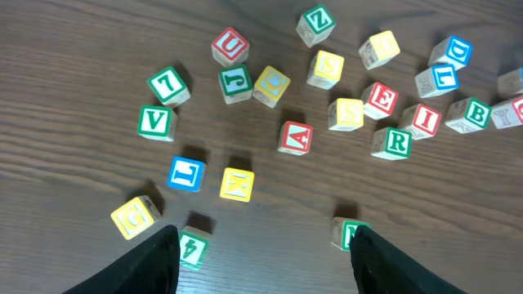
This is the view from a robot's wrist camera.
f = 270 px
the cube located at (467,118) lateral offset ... 23.9 cm right.
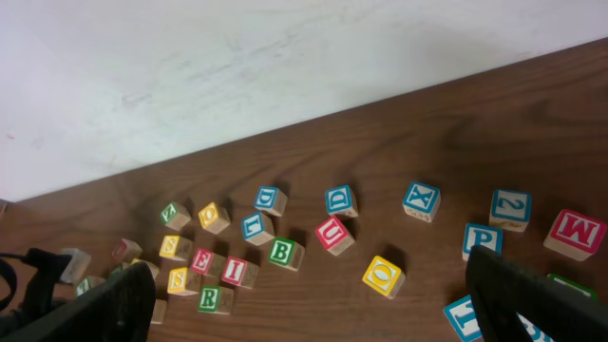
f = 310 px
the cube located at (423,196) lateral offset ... 12.7 cm right.
